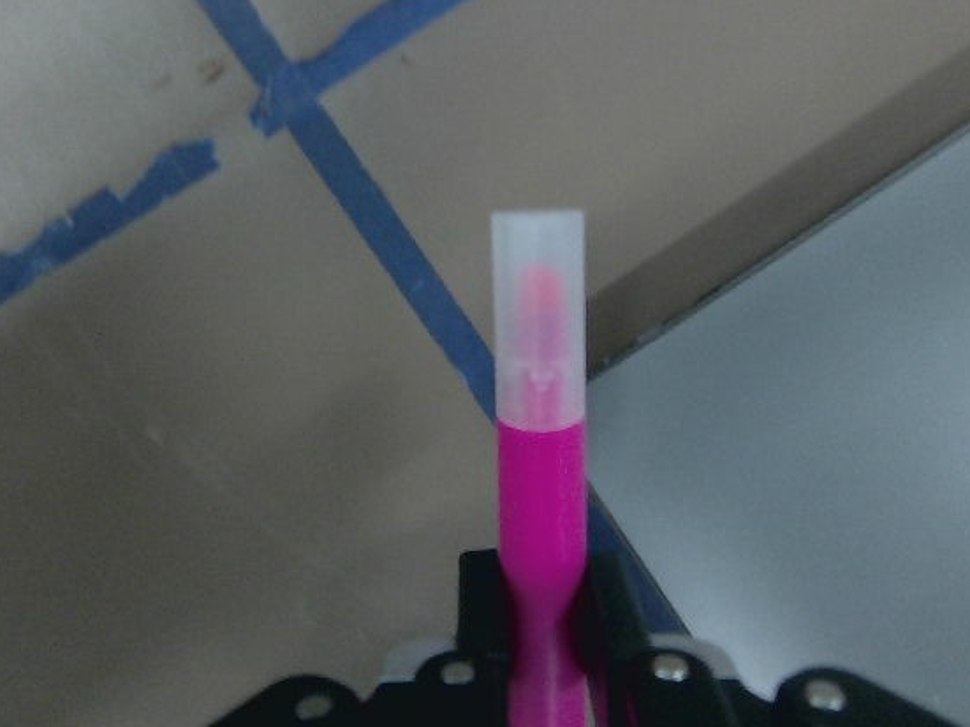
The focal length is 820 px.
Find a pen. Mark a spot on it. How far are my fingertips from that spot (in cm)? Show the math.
Where the fingertips would meet: at (539, 600), depth ≈ 16.0 cm
Pen: at (536, 243), depth ≈ 14.2 cm
Ahead = object depth - fingertip depth = 14.2 - 16.0 = -1.8 cm
Right of the fingertips ≈ -0.2 cm
Down from the fingertips ≈ -6.9 cm
Total distance = sqrt(ahead^2 + right^2 + down^2) = sqrt((-1.8)^2 + (-0.2)^2 + (-6.9)^2) = 7.1 cm
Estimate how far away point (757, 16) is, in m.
0.205
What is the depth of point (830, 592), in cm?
22.3
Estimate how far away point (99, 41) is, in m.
0.186
